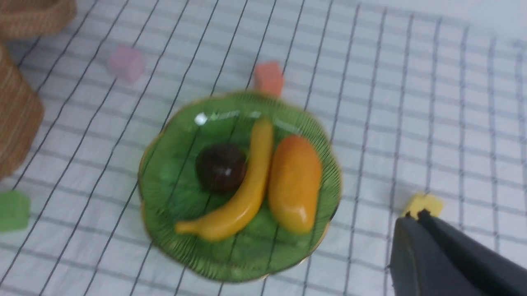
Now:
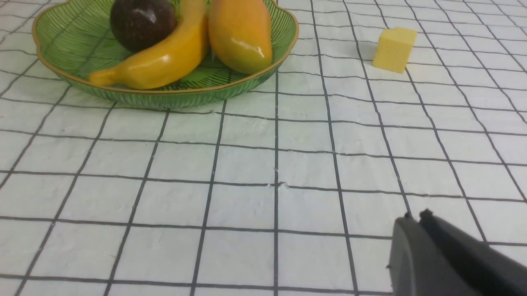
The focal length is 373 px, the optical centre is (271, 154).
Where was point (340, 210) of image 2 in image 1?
out of view
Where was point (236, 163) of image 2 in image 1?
out of view
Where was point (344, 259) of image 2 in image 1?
out of view
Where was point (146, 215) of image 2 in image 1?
out of view
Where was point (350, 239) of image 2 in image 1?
out of view
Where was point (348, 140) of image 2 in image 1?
out of view
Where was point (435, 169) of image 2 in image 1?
out of view
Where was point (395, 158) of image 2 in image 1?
out of view
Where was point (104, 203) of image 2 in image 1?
out of view
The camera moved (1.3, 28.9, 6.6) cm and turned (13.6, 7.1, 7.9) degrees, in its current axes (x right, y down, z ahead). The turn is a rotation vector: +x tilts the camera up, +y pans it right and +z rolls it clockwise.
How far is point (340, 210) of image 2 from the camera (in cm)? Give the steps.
Match in image 1: out of view, so can't triangulate
Depth by eye ≈ 27.5 cm
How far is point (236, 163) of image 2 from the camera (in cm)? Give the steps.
Match in image 1: out of view, so can't triangulate
Depth by eye ≈ 30.2 cm
